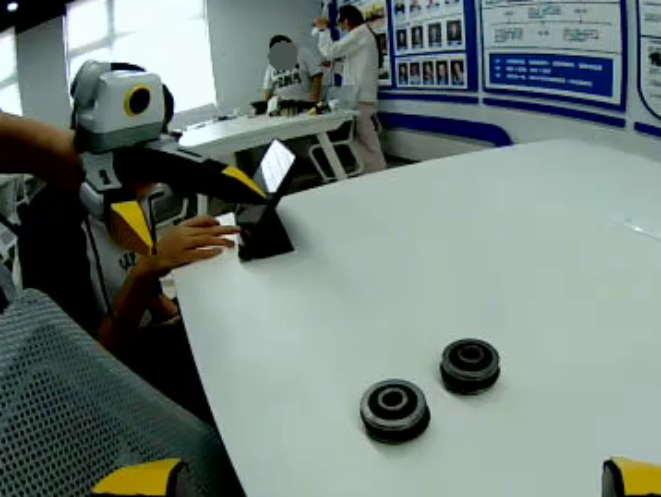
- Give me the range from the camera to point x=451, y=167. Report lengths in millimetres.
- 804 millimetres
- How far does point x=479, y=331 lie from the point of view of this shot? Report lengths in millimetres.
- 304 millimetres
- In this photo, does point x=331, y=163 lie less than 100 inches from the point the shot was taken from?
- yep
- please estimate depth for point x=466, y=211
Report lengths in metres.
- 0.553 metres
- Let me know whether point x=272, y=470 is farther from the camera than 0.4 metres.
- nope
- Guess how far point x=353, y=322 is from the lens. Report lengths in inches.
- 13.6 inches
